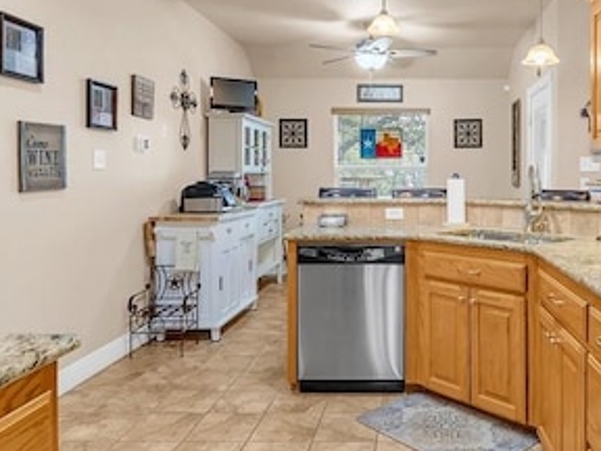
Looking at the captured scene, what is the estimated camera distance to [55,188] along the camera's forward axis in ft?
11.3

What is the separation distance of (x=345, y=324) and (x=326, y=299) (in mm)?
176

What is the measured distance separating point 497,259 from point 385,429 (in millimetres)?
985

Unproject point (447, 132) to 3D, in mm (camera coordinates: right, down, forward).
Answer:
(2014, -1262, 7245)

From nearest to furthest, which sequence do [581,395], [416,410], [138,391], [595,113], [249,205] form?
[581,395]
[595,113]
[416,410]
[138,391]
[249,205]

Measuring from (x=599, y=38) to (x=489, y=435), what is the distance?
6.34 ft

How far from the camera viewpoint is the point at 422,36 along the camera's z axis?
6.01 meters

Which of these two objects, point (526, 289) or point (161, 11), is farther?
point (161, 11)

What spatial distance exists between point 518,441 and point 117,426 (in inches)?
76.6

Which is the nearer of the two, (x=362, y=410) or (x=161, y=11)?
(x=362, y=410)

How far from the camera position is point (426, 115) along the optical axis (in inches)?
287

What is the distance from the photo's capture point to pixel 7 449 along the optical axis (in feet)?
3.72

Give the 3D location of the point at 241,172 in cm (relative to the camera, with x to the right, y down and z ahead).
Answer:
(-56, -57, 600)

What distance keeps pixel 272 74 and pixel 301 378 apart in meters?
5.00

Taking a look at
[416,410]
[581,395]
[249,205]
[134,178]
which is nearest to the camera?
[581,395]

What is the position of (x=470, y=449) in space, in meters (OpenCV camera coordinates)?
(0.77, 1.00, 2.47)

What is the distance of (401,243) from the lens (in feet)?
10.0

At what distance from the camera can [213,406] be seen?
3.23 m

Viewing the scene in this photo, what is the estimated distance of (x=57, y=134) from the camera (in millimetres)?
3476

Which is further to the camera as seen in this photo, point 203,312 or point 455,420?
point 203,312

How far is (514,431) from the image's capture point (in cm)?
261

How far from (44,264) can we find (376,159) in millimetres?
4916

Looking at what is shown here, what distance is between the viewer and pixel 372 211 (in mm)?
3688
